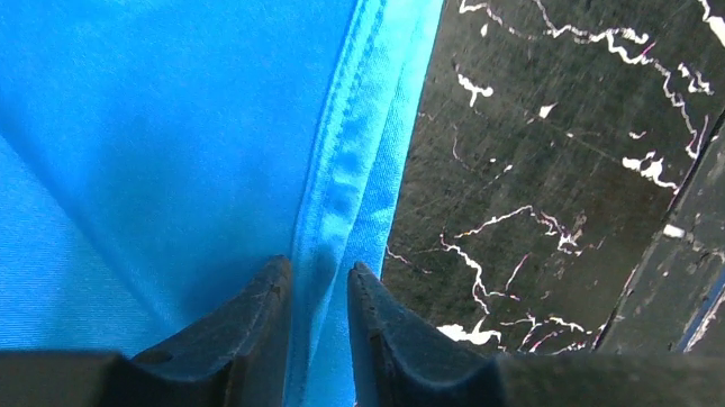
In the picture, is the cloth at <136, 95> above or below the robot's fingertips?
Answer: above
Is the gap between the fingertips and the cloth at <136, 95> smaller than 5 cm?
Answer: no
